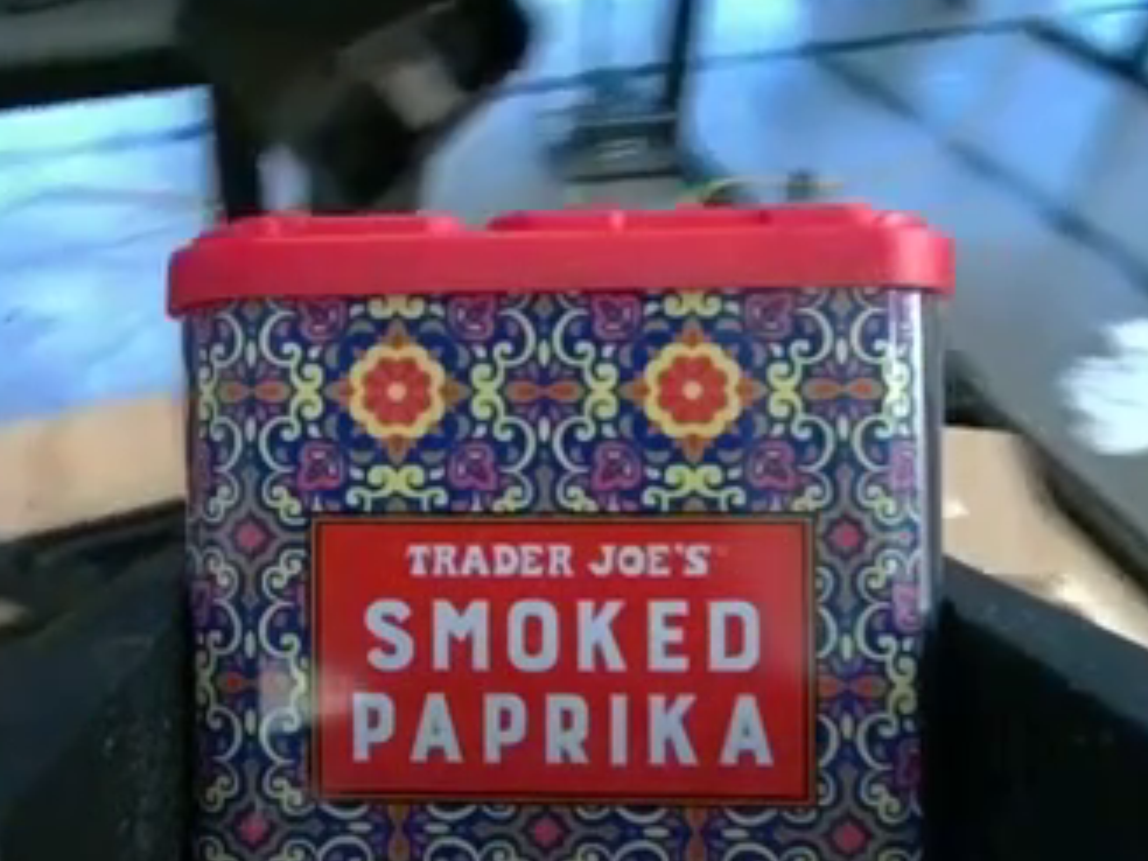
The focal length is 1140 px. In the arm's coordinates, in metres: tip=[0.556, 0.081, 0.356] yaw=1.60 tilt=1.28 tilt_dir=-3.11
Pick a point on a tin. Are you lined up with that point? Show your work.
Tin: at (561, 603)
Where the gripper would land if lowered vertically: (551, 591)
Error right in the picture ~ -0.003 m
Error up in the picture ~ -0.020 m
Picture right, in the arm's axes = (cos(yaw), sin(yaw)) = (cos(1.60), sin(1.60)) = (-0.029, 1.000)
Picture up, in the arm's axes = (-sin(yaw), cos(yaw)) = (-1.000, -0.029)
Move = error right * picture right + error up * picture up = -0.003 * (-0.029, 1.000) + (-0.020) * (-1.000, -0.029) = (0.020, -0.002) m
Target = tip + move = (0.556, 0.081) + (0.020, -0.002) = (0.576, 0.079) m
Distance to move = sqrt(0.020**2 + (-0.002)**2) = 0.02010 m
Lined up (within 0.02 m)? 0.02010 >= 0.02, so no
